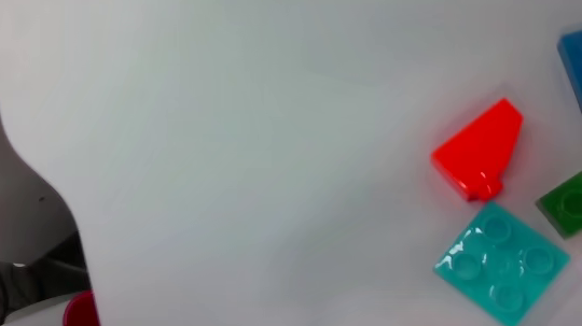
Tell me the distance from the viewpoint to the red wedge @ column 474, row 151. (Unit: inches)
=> Depth: 8.6 in.
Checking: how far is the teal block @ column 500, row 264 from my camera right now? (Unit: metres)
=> It's 0.212 m away.
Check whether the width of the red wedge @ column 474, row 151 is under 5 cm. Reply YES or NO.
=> YES
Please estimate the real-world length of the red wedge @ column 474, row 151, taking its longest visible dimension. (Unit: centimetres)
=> My estimate is 2.9 cm.
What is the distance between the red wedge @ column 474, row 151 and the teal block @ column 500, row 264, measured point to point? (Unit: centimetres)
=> 3.7 cm or so.
